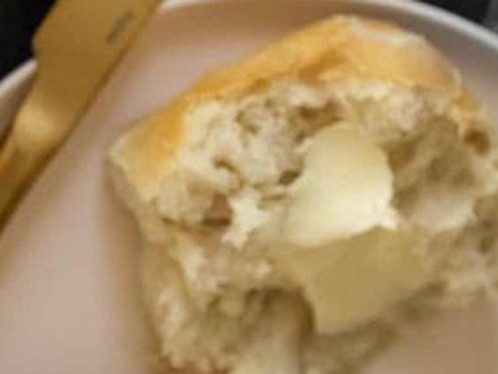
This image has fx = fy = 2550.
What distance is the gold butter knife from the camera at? 52.2 centimeters
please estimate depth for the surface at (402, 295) 52.0 centimeters
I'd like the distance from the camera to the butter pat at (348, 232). 50.3 centimeters
